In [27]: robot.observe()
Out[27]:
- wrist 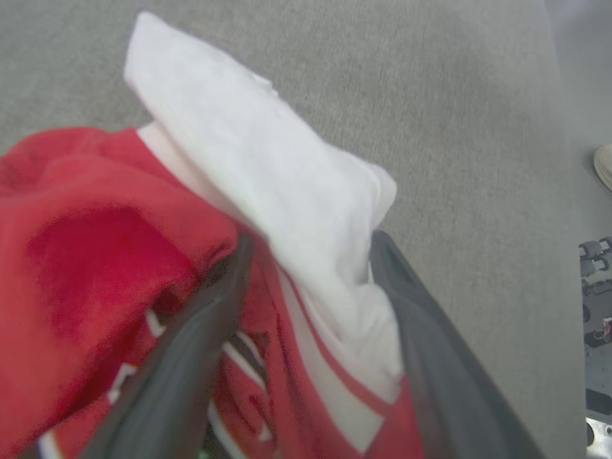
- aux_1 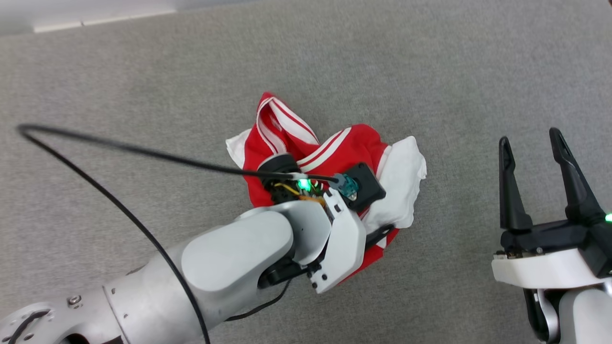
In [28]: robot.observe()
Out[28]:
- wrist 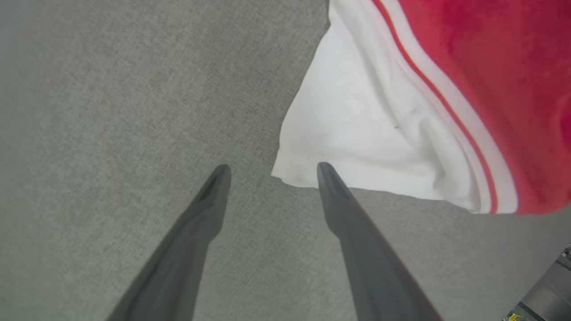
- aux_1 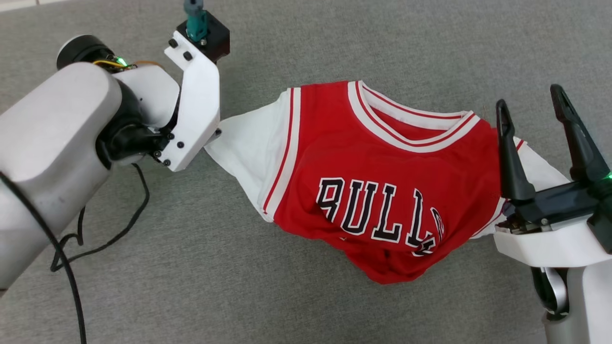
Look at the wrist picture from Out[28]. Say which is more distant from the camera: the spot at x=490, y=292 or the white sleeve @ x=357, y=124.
spot at x=490, y=292
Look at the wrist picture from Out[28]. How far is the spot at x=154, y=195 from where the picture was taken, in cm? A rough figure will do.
13
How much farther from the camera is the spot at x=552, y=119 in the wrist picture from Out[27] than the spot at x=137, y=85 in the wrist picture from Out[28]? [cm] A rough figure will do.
9
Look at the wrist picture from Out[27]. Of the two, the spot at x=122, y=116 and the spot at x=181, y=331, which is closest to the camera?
spot at x=181, y=331
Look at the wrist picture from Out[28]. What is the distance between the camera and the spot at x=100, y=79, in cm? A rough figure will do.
13
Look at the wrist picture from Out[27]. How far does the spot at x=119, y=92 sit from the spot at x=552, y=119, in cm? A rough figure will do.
28
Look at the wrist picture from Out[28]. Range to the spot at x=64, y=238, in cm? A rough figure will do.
14
